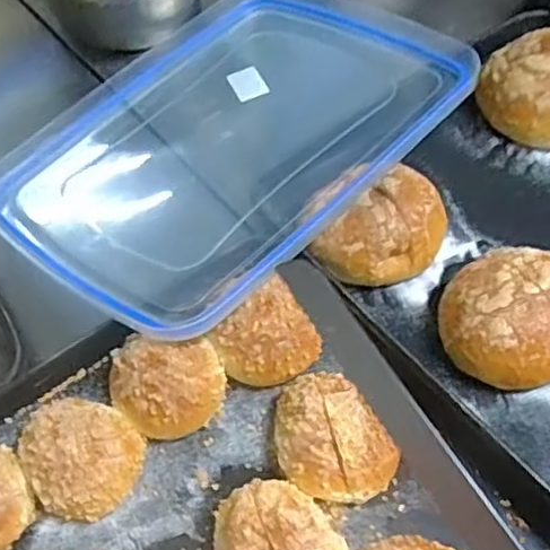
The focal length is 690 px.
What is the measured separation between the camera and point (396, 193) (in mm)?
580

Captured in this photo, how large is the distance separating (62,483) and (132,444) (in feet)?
0.194

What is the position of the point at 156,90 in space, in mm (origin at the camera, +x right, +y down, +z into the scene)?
(-122, -182, 755)

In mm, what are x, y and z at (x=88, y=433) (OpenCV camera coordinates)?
(-139, 118, 499)

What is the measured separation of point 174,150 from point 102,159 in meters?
0.070

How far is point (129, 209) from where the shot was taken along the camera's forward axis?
659mm

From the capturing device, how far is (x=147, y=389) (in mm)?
513

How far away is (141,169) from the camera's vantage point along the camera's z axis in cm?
69.5

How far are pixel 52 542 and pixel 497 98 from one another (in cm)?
55.3

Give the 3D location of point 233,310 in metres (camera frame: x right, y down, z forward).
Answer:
(-0.033, 0.030, 0.543)

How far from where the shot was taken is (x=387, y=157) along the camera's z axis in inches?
24.63

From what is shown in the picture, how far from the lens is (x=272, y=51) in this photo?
30.05 inches

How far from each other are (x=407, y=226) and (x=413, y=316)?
0.074m

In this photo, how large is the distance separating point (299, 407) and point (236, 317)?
0.289ft

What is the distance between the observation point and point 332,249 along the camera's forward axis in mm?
579

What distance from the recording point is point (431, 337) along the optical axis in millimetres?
563

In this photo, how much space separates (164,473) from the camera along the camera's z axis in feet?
1.711
